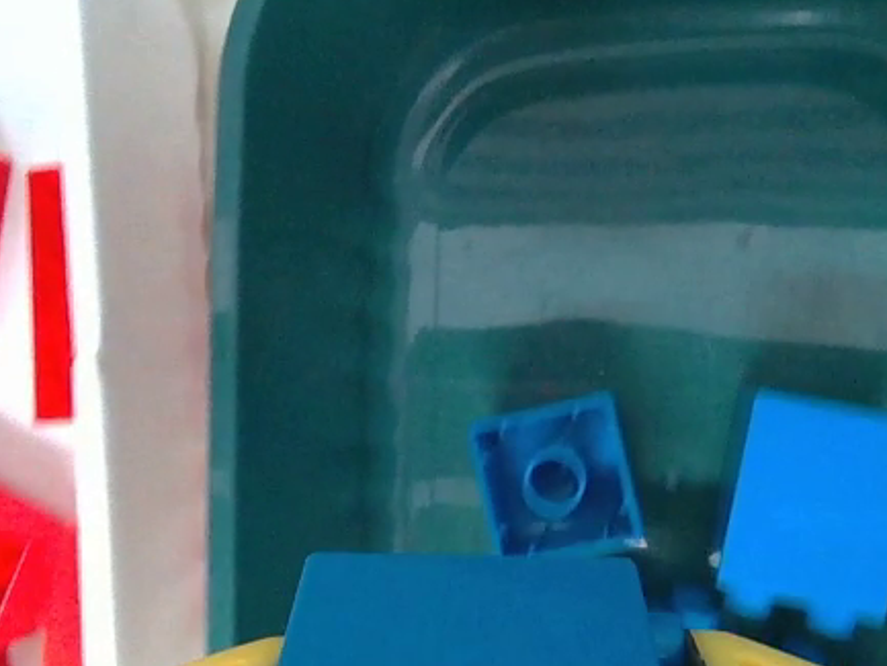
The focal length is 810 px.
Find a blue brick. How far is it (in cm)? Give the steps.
Location: (826, 470)
Endpoints: (800, 607), (842, 406)
Size in the image = √((842 - 800)² + (607 - 406)²) = 205 px
True size ≈ 4.0 cm
Depth = focal length × true size / size in the image = 810 × 4.0 / 205 = 15.8 cm
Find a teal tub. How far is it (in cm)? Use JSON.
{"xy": [677, 142], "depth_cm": 19.1}
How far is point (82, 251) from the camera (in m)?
0.152
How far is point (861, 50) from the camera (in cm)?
18.1
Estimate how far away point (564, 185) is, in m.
0.196
